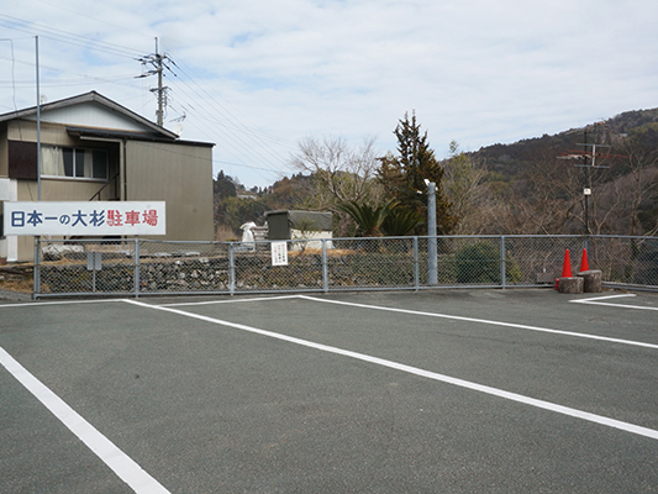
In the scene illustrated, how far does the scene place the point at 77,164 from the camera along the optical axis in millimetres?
21675

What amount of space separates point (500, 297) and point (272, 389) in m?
8.53

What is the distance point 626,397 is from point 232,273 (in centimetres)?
997

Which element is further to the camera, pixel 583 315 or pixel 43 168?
pixel 43 168

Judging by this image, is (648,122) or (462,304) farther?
(648,122)

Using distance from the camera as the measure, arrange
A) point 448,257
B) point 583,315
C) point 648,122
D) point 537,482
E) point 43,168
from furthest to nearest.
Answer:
1. point 648,122
2. point 43,168
3. point 448,257
4. point 583,315
5. point 537,482

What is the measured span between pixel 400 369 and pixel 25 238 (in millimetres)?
20074

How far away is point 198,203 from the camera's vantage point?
22.1 m

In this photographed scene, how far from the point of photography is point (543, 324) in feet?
27.6

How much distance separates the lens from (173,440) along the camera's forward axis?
3.74 m

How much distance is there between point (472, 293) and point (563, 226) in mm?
21106

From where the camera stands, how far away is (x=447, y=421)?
13.3ft

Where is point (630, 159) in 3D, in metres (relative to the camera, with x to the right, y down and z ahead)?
(18.07, -5.22, 30.66)

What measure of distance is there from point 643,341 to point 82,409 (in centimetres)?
695

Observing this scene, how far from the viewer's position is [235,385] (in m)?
5.10

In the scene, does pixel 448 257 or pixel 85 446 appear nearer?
pixel 85 446

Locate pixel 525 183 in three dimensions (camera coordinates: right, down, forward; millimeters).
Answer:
(15371, -4975, 40063)

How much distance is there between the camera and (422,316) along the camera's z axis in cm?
936

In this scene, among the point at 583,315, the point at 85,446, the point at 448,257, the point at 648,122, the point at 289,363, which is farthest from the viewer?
the point at 648,122

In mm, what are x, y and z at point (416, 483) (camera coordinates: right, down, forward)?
(521, 1404, 3042)

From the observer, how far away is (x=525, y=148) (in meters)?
48.9

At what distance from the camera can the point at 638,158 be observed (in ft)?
98.0

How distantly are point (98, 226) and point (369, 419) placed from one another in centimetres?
1139
